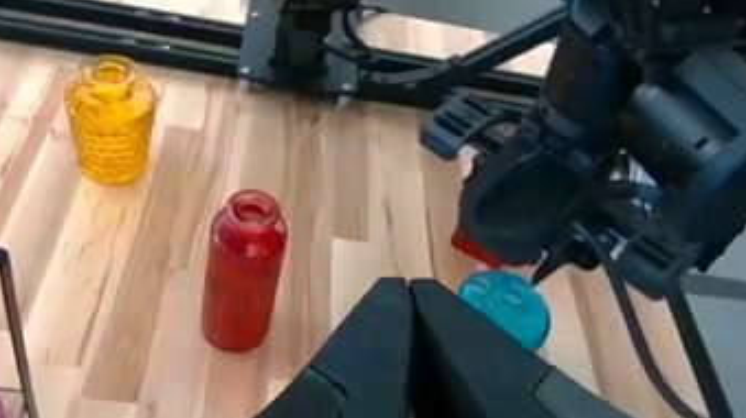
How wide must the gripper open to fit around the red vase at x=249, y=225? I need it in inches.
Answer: 1.9 inches.
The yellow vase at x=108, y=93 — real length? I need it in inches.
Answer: 4.2 inches.
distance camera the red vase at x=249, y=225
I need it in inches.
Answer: 18.0 inches.
